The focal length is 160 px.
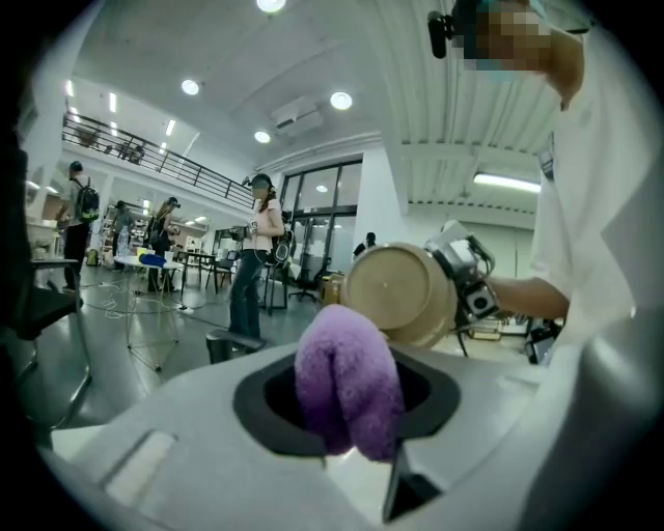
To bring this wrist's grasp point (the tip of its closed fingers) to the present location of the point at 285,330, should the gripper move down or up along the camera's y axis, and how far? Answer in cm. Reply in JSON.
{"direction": "down", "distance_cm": 77.6}

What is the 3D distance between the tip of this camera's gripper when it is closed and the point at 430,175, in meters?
3.142

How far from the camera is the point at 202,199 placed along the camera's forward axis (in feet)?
12.944

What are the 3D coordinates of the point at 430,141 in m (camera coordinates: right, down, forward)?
(1.197, -1.607, 1.602)

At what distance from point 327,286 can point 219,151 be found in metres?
6.165

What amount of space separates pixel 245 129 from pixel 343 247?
5.404 metres

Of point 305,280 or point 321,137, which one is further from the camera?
point 321,137

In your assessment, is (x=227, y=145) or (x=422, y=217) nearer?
(x=422, y=217)

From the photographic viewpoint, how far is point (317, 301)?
3616 millimetres

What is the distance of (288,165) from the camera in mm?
5374

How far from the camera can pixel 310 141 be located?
472.1cm

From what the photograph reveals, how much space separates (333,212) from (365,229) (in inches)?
53.79

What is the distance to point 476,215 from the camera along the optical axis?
9.311 feet

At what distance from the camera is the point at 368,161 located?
4093mm

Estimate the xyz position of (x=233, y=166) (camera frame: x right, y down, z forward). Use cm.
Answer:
(-403.7, -365.1, 474.1)

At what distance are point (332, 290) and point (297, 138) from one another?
17.981ft

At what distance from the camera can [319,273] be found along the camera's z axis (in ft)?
12.040

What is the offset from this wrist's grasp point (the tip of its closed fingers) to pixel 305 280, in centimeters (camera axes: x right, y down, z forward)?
(-85.3, 40.4, 366.7)

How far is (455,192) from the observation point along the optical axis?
101.15 inches

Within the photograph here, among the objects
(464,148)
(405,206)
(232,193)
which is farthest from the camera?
(232,193)

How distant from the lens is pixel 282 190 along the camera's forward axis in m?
5.820

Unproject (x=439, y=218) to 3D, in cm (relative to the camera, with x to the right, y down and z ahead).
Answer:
(234.2, -103.3, 326.1)

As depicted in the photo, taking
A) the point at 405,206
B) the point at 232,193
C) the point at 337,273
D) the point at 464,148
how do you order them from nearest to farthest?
the point at 464,148, the point at 405,206, the point at 337,273, the point at 232,193

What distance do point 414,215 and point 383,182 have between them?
4.142ft

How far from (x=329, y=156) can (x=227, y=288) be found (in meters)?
4.955

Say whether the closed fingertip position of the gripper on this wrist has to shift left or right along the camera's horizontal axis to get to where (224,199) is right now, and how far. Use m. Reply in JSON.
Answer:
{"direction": "left", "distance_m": 4.086}

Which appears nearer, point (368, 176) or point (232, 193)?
point (368, 176)
